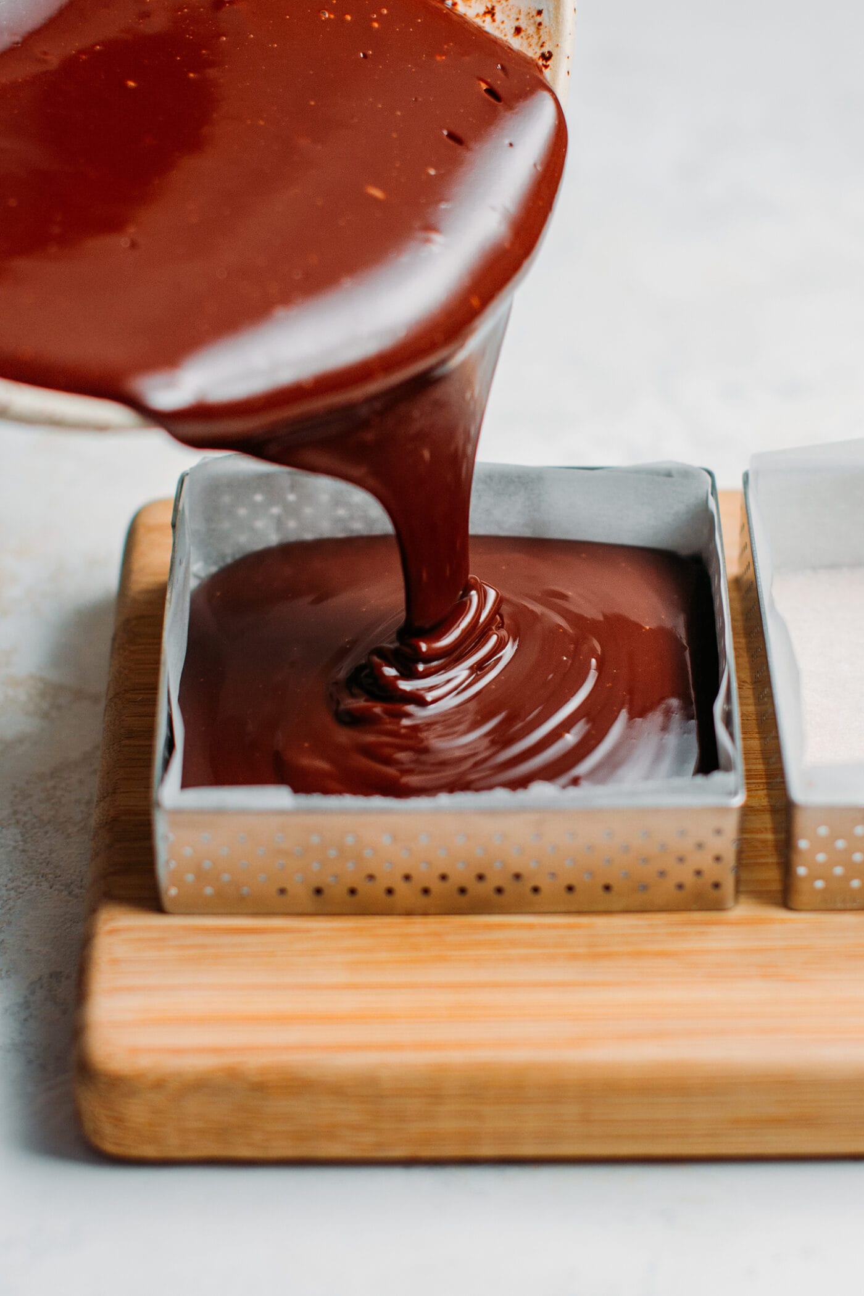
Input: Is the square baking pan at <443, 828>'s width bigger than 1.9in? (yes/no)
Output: yes
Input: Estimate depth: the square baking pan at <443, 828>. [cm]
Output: 34.5
